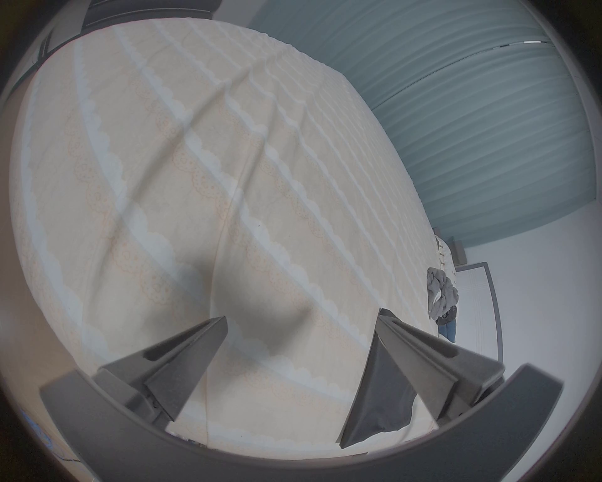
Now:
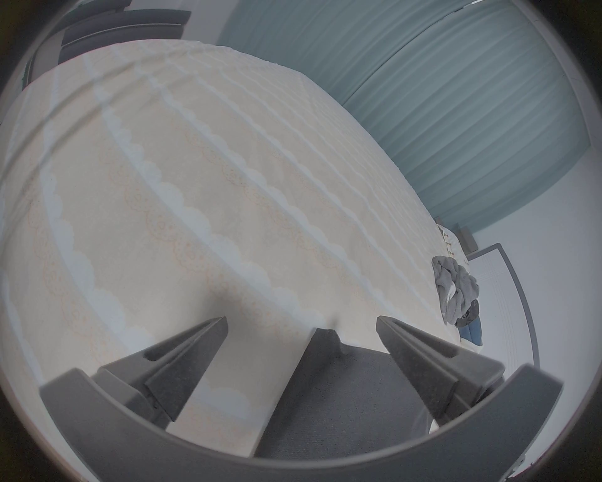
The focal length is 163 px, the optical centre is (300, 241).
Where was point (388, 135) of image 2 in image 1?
[406, 148]
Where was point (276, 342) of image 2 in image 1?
[374, 313]
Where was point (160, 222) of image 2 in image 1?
[341, 261]
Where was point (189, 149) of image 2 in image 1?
[336, 208]
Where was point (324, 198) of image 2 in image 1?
[383, 235]
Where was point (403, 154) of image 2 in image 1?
[416, 167]
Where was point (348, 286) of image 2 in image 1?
[391, 287]
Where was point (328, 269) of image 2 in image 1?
[386, 279]
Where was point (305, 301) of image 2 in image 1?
[380, 295]
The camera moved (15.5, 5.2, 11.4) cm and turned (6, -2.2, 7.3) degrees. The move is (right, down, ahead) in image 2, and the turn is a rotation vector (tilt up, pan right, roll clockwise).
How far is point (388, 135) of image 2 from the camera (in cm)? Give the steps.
Match in image 1: (406, 148)
Lens distortion: too large to triangulate
Depth by eye: about 106.7 cm
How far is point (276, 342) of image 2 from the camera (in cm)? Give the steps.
Match in image 1: (374, 313)
Lens distortion: too large to triangulate
Depth by eye: about 9.8 cm
